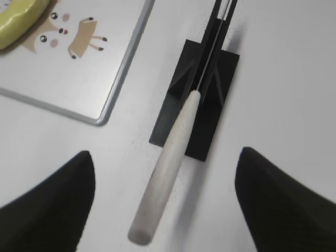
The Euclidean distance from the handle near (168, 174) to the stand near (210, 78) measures 9.0 cm.
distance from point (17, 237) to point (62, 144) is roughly 30.1 cm
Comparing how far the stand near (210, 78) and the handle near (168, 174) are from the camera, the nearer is the handle.
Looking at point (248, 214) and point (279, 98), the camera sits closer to point (248, 214).
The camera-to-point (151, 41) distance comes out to 36.6 cm.
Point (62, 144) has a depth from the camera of 34.2 cm.
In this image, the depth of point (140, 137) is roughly 34.2 cm.
